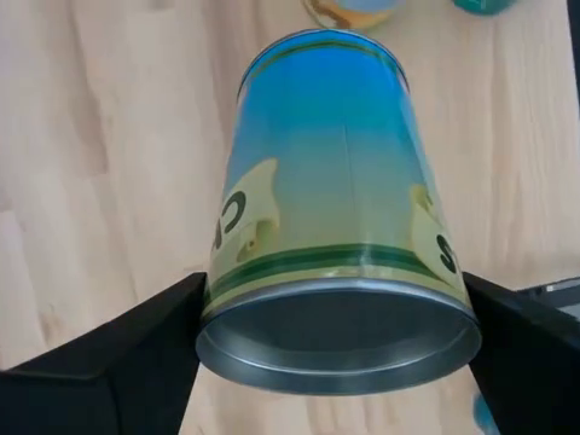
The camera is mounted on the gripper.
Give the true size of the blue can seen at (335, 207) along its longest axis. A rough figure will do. Somewhere around 11 cm.
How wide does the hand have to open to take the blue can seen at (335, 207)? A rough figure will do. Best guess: 6 cm.
